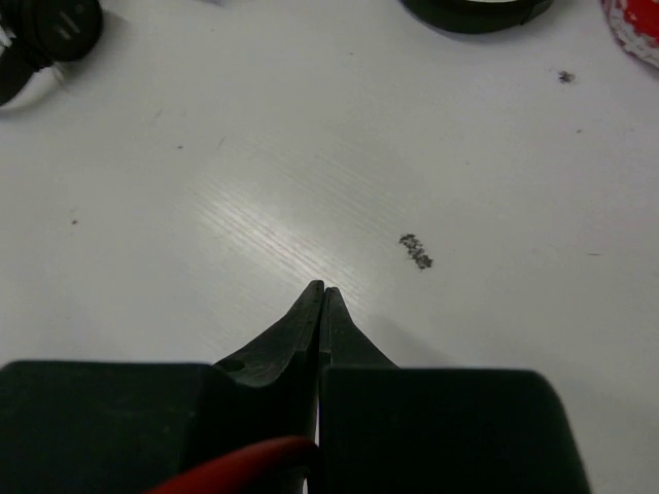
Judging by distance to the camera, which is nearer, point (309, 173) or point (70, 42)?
point (309, 173)

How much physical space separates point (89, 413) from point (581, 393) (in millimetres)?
291

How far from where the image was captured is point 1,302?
1.059ft

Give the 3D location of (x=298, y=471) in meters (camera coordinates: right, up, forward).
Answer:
(-0.007, -0.041, 0.072)

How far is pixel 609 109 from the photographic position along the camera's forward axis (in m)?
0.281

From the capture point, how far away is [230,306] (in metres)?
0.295

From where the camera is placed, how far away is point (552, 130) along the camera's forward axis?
0.285 m

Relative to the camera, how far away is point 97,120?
0.342m

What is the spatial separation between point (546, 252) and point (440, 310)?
0.266 ft

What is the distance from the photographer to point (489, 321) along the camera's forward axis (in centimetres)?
26.7

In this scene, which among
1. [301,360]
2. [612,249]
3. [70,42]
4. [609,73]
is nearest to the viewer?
[301,360]

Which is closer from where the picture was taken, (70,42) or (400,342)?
(400,342)

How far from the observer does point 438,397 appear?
32 mm

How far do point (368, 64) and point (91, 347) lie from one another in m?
0.305

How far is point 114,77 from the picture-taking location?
347mm

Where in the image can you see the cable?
(242,468)

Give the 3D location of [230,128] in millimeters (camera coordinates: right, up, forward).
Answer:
(-87, 93, 322)

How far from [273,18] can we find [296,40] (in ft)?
0.102
